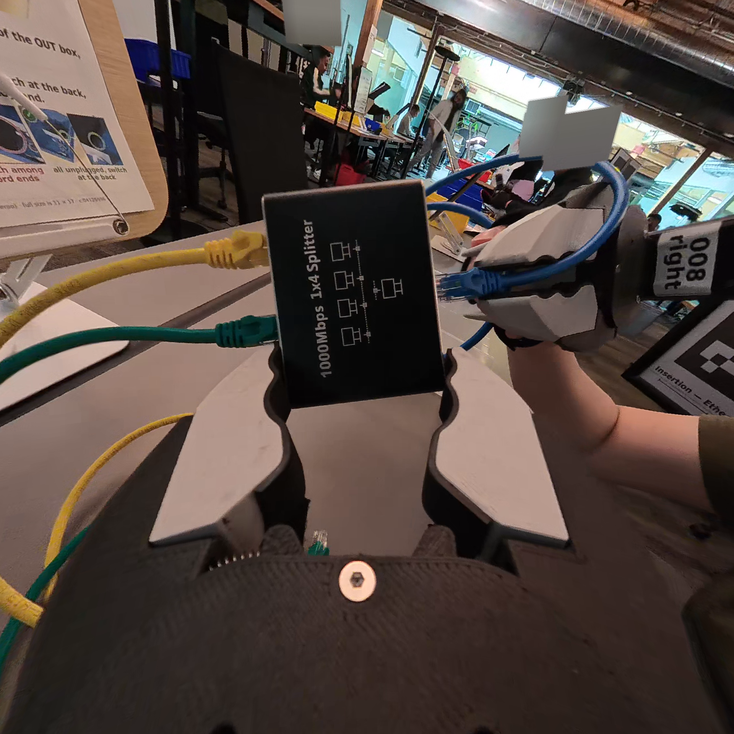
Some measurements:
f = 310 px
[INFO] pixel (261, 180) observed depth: 89.3 cm
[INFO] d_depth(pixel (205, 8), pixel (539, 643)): 192.2 cm
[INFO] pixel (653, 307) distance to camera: 356.2 cm
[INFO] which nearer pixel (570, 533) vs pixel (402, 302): pixel (570, 533)
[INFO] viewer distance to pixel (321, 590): 4.9 cm
